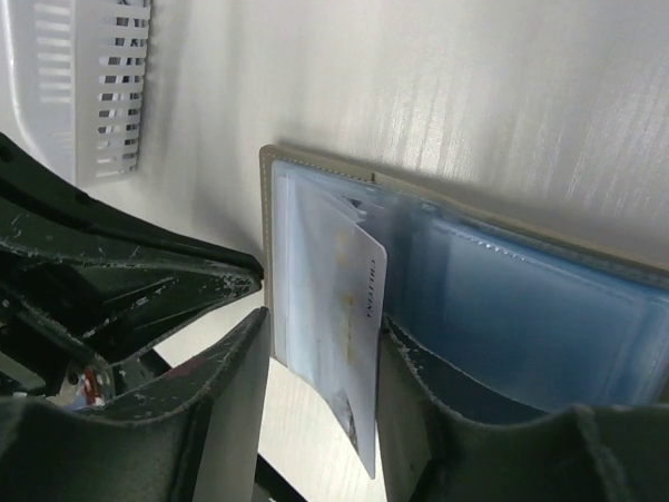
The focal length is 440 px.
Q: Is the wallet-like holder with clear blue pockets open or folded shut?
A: Open
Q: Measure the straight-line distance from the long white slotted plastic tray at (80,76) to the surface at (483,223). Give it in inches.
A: 7.8 inches.
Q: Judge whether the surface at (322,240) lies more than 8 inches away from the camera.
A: No.
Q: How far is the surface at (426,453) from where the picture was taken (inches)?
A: 2.5 inches.
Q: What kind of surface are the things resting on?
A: A smooth, pale tabletop
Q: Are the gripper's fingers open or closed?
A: Partly open, around a thin white card or sheet
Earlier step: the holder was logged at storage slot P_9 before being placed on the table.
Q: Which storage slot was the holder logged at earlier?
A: The holder was logged at storage slot P_9.
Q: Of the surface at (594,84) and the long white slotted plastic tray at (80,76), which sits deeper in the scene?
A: The long white slotted plastic tray at (80,76).
